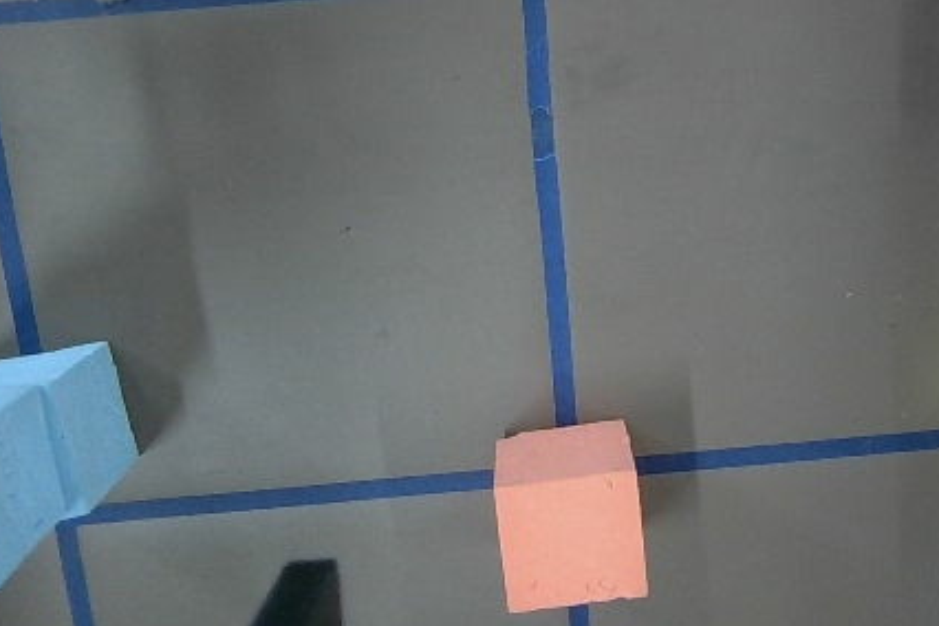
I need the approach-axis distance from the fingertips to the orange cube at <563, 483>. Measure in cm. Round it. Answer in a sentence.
Moving straight along its axis, the tool tip reaches the level of the orange cube at <563, 483> after 27 centimetres.
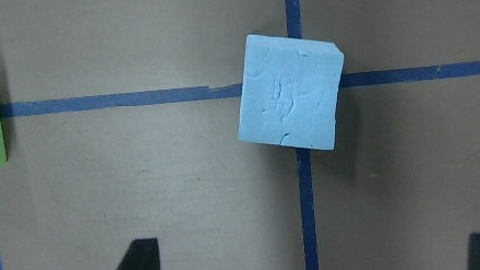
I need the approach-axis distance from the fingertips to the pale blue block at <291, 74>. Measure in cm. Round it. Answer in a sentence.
Moving straight along its axis, the tool tip reaches the level of the pale blue block at <291, 74> after 16 centimetres.
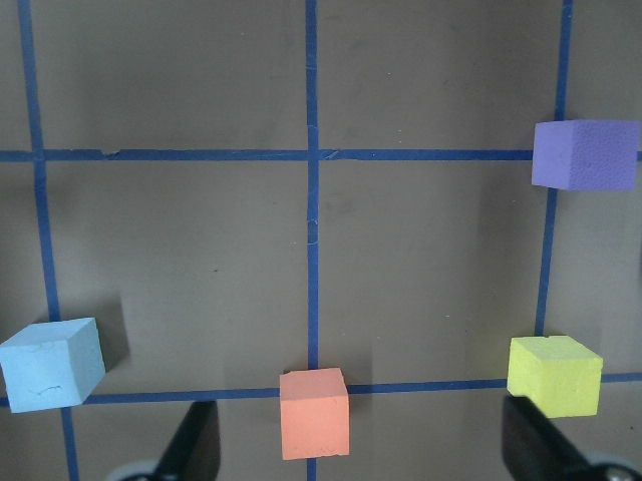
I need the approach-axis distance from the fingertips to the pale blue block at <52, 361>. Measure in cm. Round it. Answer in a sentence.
Moving straight along its axis, the tool tip reaches the level of the pale blue block at <52, 361> after 22 centimetres.
